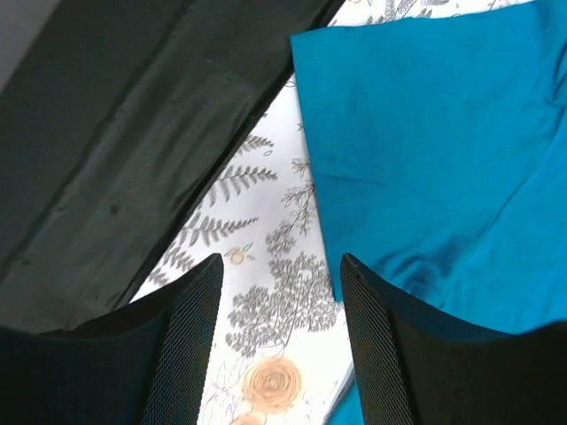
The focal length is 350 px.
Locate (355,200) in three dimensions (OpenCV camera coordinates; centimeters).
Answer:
(4.5, -1.0, 21.9)

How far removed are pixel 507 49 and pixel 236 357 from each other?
0.856ft

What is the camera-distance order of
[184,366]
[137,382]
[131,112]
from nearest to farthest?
[137,382], [184,366], [131,112]

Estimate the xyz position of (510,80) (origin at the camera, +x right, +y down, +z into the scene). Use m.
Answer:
(0.144, -0.086, 0.218)

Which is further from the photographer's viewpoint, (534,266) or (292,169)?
(534,266)

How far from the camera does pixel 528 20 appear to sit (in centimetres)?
21.4

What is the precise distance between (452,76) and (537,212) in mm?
109

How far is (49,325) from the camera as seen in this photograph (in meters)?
0.212

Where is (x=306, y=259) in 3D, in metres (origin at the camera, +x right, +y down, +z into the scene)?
(0.014, 0.028, 0.223)

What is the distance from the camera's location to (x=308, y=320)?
229 mm

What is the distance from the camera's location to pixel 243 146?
0.688ft

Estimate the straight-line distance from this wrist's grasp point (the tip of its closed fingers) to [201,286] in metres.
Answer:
0.045

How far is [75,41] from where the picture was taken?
19.3 centimetres

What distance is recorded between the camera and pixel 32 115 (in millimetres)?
195

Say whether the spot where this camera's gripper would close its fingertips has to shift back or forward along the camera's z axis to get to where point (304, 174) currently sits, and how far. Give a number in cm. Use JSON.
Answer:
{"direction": "forward", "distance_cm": 6.6}

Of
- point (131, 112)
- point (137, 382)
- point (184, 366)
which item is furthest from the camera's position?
point (131, 112)

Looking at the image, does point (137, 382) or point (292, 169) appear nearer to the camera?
point (137, 382)

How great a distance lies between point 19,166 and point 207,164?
0.351 feet

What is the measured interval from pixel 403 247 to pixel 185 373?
6.62 inches

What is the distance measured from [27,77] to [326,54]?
17.0 cm

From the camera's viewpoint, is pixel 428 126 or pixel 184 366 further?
pixel 428 126

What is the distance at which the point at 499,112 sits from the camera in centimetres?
22.0

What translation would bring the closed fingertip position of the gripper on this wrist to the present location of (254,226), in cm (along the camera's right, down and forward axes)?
(-1.7, -1.3, 6.8)

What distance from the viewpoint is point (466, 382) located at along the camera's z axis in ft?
0.171

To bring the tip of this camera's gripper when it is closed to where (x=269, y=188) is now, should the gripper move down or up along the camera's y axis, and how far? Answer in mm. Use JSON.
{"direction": "up", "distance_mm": 36}

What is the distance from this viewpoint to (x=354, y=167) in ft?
0.708
